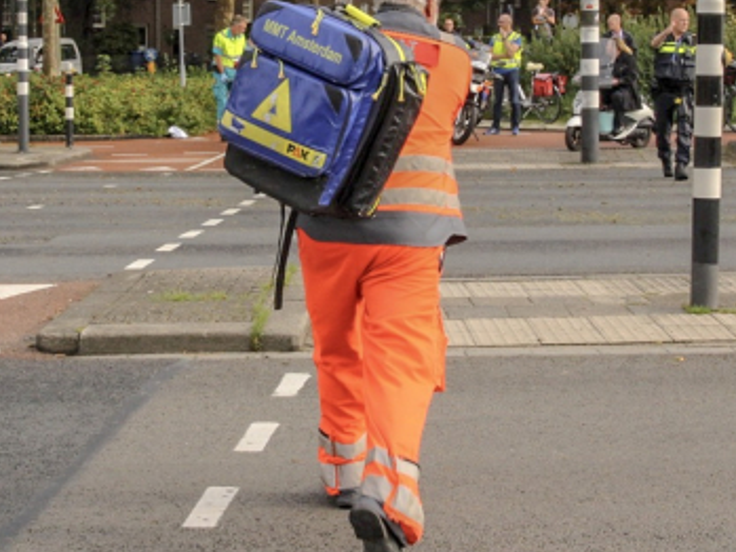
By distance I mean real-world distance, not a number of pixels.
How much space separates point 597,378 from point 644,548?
2735 millimetres

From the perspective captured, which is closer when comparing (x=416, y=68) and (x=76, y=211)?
(x=416, y=68)

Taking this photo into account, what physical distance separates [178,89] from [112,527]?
23987mm

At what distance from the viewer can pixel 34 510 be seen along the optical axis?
5.59 meters

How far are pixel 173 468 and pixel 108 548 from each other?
1022 mm

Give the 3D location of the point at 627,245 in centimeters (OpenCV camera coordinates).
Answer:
(195, -23, 1293)

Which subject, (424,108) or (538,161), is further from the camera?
(538,161)

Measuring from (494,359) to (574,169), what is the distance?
12581mm

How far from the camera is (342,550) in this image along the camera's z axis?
5147 millimetres

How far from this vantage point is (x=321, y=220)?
5.04 metres

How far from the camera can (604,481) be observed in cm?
596

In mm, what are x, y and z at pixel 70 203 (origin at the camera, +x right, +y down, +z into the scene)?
(-2904, -711, 16740)

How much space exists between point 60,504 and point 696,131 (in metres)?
4.75

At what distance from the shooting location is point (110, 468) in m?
6.16

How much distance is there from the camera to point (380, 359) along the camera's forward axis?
494cm

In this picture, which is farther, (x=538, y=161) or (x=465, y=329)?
(x=538, y=161)

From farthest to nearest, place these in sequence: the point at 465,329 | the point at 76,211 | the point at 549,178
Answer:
the point at 549,178
the point at 76,211
the point at 465,329

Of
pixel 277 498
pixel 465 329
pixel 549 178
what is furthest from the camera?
pixel 549 178

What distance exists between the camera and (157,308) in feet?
30.3

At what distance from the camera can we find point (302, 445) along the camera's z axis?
21.4 ft

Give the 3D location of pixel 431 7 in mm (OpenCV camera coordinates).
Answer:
(197, -837, 5319)

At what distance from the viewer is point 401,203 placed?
198 inches

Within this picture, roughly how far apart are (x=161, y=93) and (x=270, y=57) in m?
23.7
